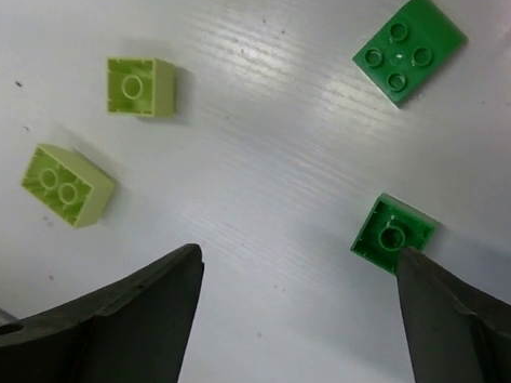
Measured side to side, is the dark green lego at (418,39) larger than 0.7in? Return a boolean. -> True
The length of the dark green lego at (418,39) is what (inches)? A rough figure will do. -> Somewhere around 2in.
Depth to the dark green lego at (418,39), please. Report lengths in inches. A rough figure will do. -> About 8in from the camera.
